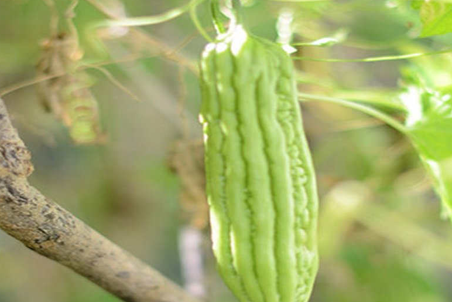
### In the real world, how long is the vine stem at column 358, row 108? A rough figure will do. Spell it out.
Seven centimetres

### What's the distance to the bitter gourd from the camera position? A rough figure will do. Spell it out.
Sixty-one centimetres

